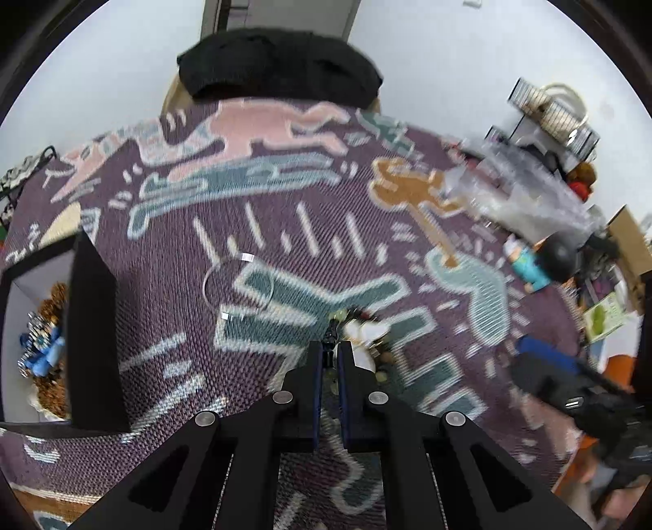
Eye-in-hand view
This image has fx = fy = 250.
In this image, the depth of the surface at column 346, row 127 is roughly 0.339 m.
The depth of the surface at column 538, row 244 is 0.226 m.
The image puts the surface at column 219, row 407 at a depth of 0.123 m.
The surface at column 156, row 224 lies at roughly 0.179 m from the camera.
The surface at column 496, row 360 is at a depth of 0.182 m.
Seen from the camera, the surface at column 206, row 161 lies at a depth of 0.239 m.
